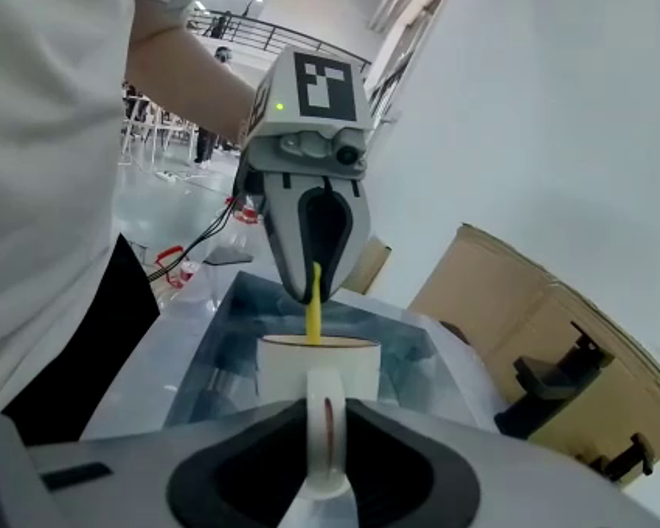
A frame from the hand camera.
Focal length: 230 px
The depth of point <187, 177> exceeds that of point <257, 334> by 231.4 centimeters.
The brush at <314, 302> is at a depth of 17.8 centimeters.
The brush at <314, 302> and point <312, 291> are 0.9 centimeters apart.
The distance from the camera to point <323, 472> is 8.0 centimeters.
